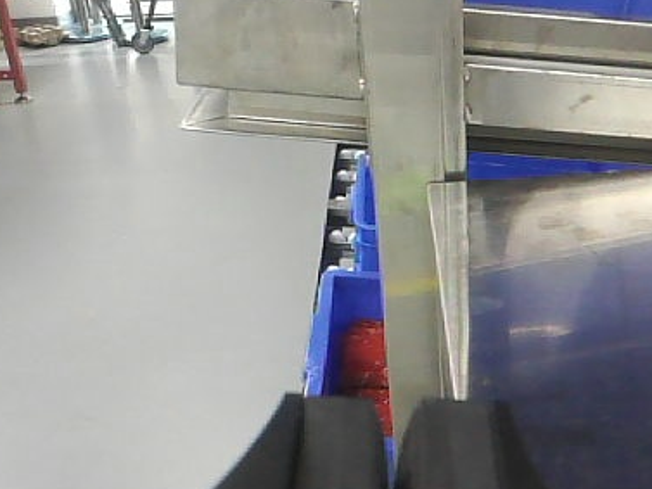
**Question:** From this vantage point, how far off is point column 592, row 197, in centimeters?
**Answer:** approximately 51.3 cm

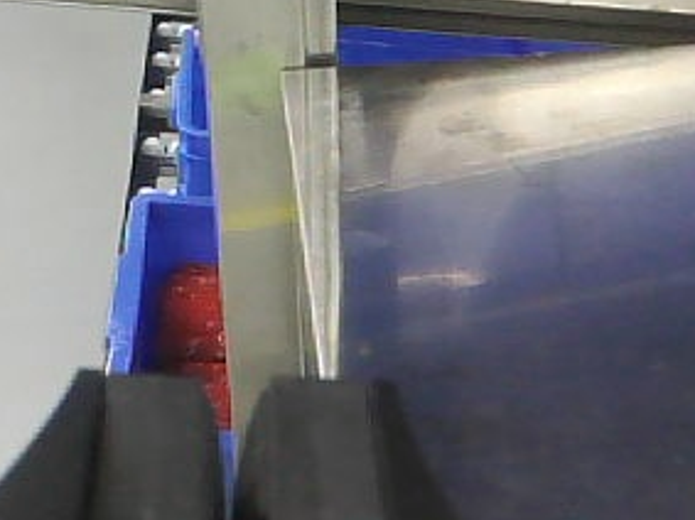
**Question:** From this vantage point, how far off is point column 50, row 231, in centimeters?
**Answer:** approximately 193.1 cm

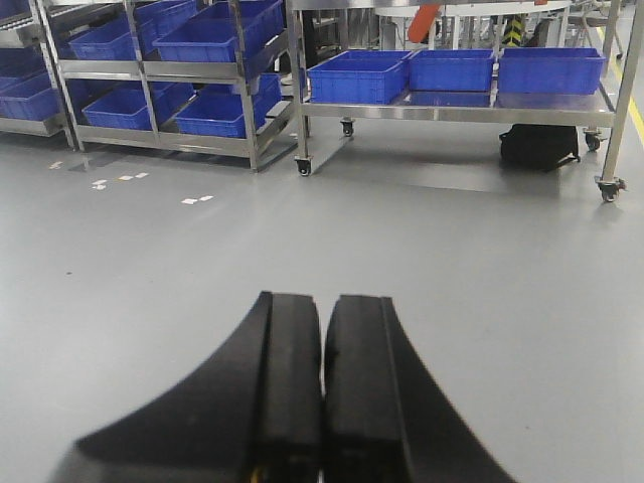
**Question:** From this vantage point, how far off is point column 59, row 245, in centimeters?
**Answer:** approximately 203.9 cm

